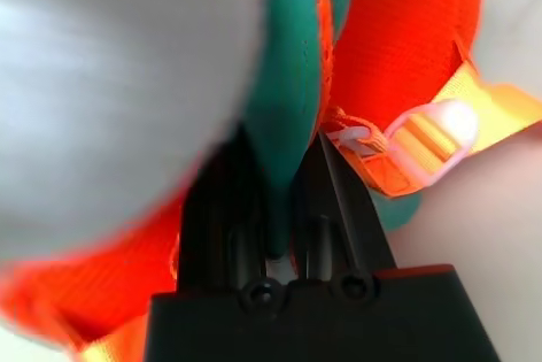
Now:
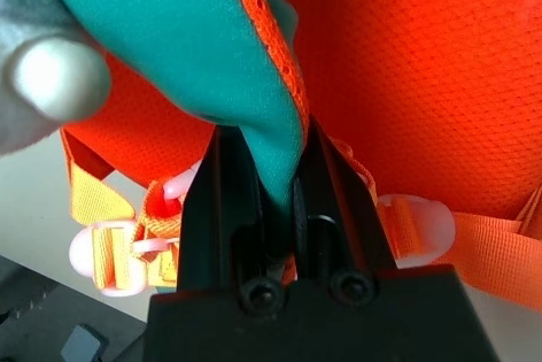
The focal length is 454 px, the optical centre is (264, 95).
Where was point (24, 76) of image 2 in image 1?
out of view
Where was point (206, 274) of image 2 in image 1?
on the gripper
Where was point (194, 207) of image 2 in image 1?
on the gripper
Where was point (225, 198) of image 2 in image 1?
on the gripper
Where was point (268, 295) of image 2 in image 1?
on the gripper
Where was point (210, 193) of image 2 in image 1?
on the gripper
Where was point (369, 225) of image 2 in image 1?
on the gripper
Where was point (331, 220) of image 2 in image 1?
on the gripper
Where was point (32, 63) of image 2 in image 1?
out of view
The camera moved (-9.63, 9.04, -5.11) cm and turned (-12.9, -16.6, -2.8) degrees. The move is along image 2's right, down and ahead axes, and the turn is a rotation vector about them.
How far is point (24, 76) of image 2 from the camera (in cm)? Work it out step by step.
In image 1: out of view, so can't triangulate
Depth ≈ 7.5 cm
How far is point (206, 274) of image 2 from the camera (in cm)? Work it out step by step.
In image 1: it moves with the camera, so can't triangulate
Depth ≈ 7.7 cm
